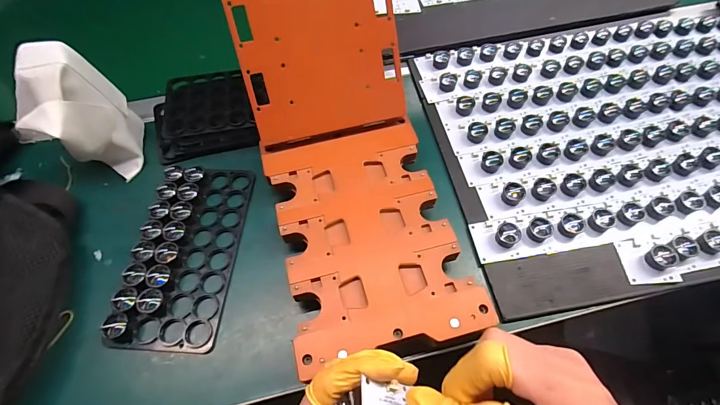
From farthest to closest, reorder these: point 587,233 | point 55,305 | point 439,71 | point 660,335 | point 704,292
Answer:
point 660,335
point 704,292
point 439,71
point 587,233
point 55,305

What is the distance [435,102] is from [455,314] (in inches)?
10.89

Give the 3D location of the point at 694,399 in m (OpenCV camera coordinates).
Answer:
(0.691, 0.408, 0.758)

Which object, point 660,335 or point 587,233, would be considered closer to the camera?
point 587,233

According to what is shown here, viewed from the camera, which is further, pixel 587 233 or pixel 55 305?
pixel 587 233

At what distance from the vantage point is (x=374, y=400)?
0.643 ft

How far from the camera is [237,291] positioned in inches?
14.12

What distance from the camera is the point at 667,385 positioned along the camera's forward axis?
2.489 ft

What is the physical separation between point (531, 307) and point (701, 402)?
75.1cm

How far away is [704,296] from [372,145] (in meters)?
0.930

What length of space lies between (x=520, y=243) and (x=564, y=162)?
12.3 cm

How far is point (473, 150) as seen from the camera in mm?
431

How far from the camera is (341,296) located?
322 millimetres

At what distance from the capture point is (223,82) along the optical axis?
0.463 m

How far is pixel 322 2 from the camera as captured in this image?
356mm

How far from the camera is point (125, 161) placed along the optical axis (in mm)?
428

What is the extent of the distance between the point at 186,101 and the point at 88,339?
0.282 m

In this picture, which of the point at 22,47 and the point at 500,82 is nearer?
the point at 22,47

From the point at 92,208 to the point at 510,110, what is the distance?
502 millimetres

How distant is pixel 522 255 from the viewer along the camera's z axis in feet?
1.203

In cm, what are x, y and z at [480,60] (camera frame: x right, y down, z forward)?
(16.7, -19.6, 50.4)

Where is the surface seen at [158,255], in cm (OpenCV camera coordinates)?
(-19.8, 5.2, 35.9)

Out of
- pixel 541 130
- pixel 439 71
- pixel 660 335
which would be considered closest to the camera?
pixel 541 130
